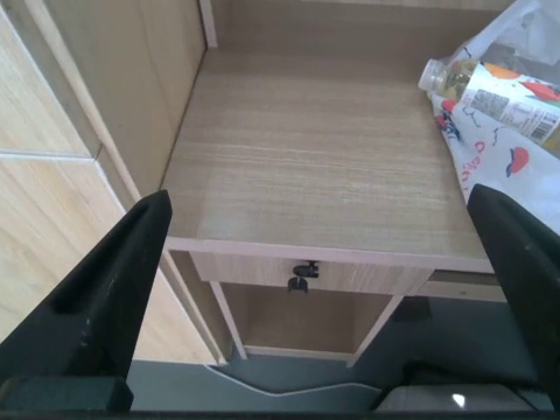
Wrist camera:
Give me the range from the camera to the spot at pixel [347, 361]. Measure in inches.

36.3

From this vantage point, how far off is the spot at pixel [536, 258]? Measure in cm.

9.3

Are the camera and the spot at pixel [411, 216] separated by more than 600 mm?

no

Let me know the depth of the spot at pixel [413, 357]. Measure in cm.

96.1

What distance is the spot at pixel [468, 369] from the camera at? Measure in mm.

948

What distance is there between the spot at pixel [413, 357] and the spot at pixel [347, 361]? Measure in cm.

18.0

